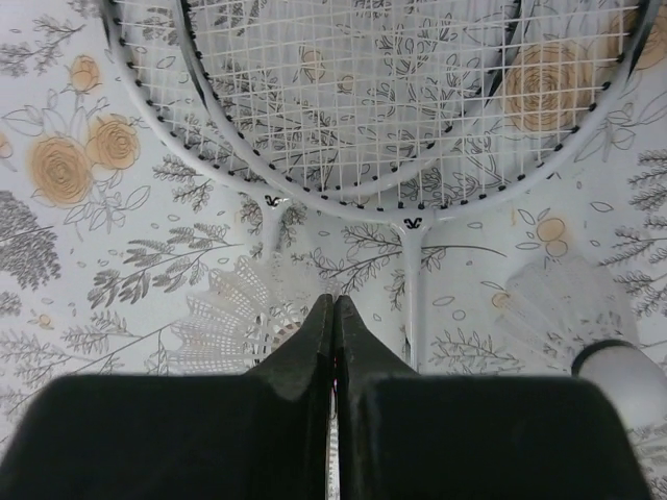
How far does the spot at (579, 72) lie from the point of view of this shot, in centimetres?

17.6 cm from the camera.

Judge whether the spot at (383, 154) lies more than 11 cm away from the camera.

yep

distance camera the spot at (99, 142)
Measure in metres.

0.226 m, roughly.

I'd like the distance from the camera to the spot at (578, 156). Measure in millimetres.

Roughly 187 mm from the viewpoint.

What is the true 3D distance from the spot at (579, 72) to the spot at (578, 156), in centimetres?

Straight line: 3.6 cm.

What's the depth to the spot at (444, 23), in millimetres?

Around 181 mm.

